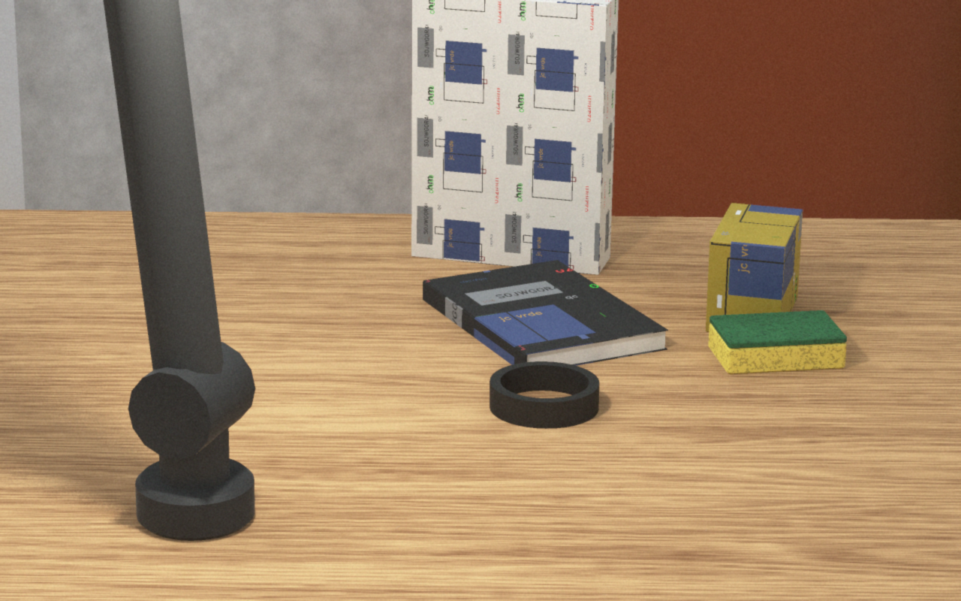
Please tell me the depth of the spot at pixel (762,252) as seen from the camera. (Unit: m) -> roughly 2.25 meters
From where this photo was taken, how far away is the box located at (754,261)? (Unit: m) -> roughly 2.25 meters
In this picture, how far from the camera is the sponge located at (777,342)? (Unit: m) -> roughly 2.18 meters
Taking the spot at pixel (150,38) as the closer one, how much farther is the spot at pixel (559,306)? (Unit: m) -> roughly 0.54 meters
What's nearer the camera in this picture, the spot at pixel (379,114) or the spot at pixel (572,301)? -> the spot at pixel (572,301)
